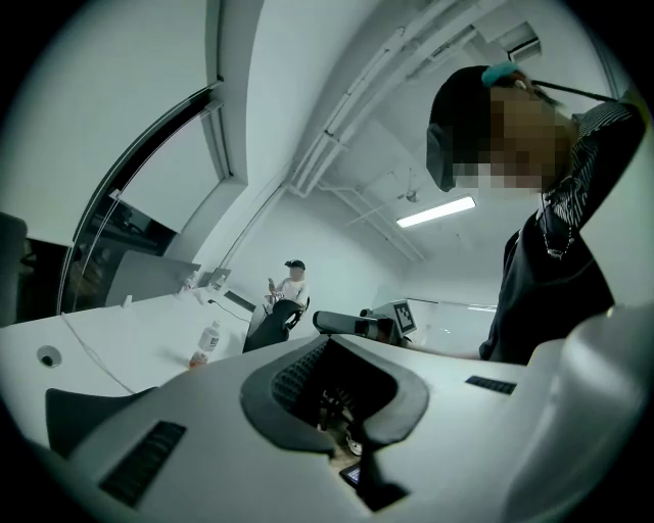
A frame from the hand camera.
Straight-line distance, the spot at (356, 210) to the spot at (366, 214)? Report lengths in meters. Format: JSON Answer: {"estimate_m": 0.28}
Locate a dark chair with one point. Format: JSON Answer: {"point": [268, 325]}
Estimate the camera's range to the spot at (464, 301). Report lengths in meters. Format: JSON Answer: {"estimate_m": 2.42}
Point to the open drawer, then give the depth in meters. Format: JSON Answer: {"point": null, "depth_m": null}
Tell me: the spot at (290, 252) or the strip light, which is nearer the camera? Format: JSON Answer: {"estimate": "strip light"}
